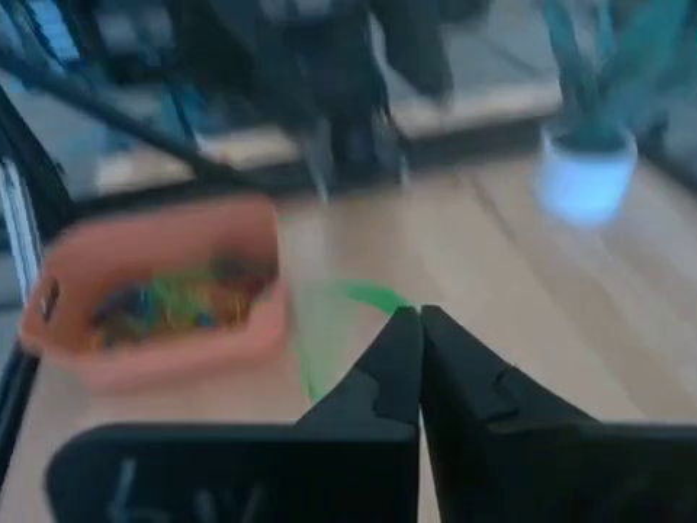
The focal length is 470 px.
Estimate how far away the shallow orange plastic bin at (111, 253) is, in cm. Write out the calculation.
Actual size ≈ 15.8 cm
Edges: (137, 215), (167, 380)
Size in the image = sqrt((167 - 137)^2 + (380 - 215)^2) = 168 px
Depth = focal length * actual size / size in the image = 470 * 15.8 / 168 = 44.2 cm
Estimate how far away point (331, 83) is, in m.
0.52
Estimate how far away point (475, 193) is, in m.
0.58
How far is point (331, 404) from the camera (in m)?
0.06
